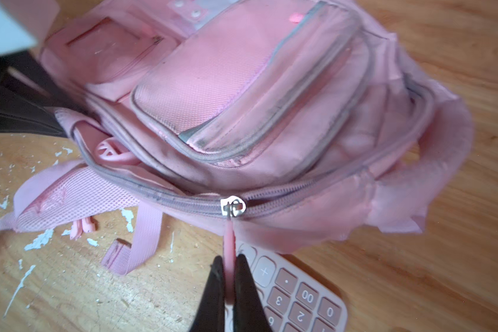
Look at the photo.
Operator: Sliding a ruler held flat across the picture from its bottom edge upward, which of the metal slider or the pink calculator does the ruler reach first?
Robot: The pink calculator
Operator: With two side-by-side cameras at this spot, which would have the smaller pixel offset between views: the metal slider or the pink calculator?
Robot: The pink calculator
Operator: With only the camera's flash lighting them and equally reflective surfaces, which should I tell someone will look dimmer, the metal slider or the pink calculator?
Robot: The pink calculator
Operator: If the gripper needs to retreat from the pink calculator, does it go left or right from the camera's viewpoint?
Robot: Left
